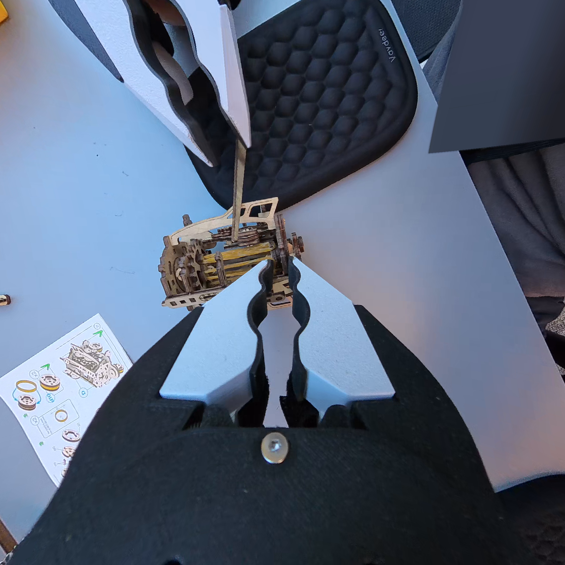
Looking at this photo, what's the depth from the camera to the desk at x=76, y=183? 22cm
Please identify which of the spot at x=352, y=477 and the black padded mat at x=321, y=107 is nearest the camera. the spot at x=352, y=477
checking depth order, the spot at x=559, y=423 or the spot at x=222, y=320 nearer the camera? the spot at x=222, y=320
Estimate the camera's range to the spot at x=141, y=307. 23cm
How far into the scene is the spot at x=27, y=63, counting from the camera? 21cm
